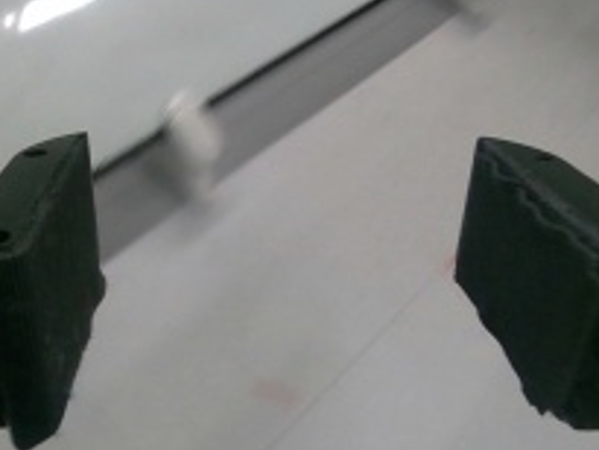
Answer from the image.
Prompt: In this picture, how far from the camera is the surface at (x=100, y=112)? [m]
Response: about 0.177 meters

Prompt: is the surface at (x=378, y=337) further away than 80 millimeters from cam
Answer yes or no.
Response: yes

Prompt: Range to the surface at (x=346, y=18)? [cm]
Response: about 23.7 centimeters

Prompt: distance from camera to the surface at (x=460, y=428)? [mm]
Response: about 185 millimeters

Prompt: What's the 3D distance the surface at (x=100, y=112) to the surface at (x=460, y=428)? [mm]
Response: about 137 millimeters

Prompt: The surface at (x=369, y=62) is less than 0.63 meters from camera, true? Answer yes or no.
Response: yes

